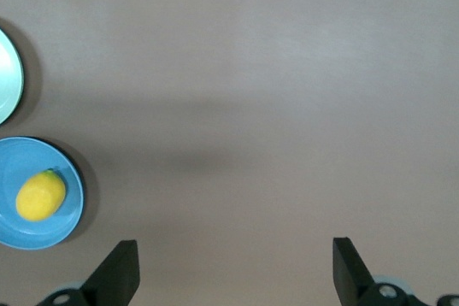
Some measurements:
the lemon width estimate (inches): 3
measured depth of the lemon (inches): 20
